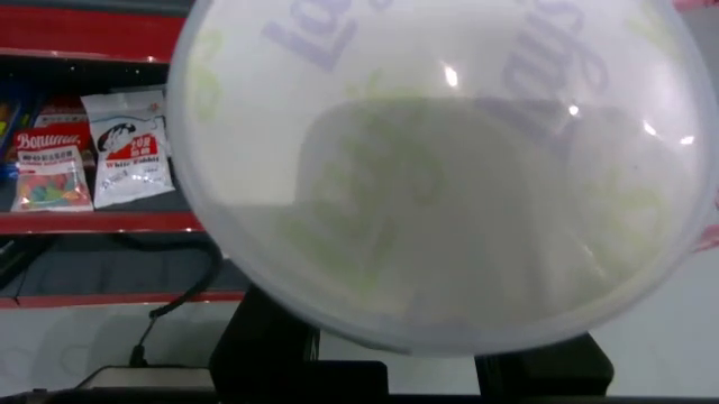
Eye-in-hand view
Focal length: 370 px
Input: What's the camera's distance to the point at (41,164)? A rough figure will do.
Output: 66 cm.
Input: What's the camera's distance to the point at (191,288)? A rough figure will do.
Output: 103 cm.
Input: What's the camera's distance to the point at (151,274)? A rough figure will do.
Output: 102 cm.
